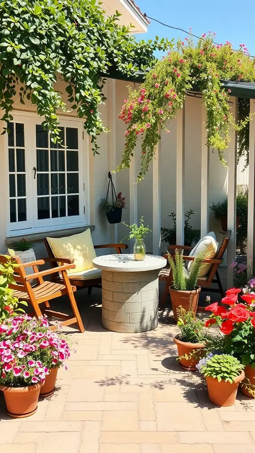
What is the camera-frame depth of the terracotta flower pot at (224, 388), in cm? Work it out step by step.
Opposite edges: (204, 377), (244, 377)
Physical size across the view ≈ 29.0 cm
Size in the image = 244 - 204 = 40 px
Focal length ≈ 450 px
Depth = focal length × physical size / size in the image = 450 × 29.0 / 40 = 326.2 cm
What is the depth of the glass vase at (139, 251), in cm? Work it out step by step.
Opposite edges: (139, 239), (139, 260)
Physical size across the view ≈ 24.6 cm
Size in the image = 260 - 239 = 21 px
Depth = focal length × physical size / size in the image = 450 × 24.6 / 21 = 527.1 cm
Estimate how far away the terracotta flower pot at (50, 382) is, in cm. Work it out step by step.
Opposite edges: (56, 368), (44, 397)
Physical size across the view ≈ 24.4 cm
Size in the image = √((56 - 44)² + (397 - 368)²) = 31 px
Depth = focal length × physical size / size in the image = 450 × 24.4 / 31 = 354.2 cm
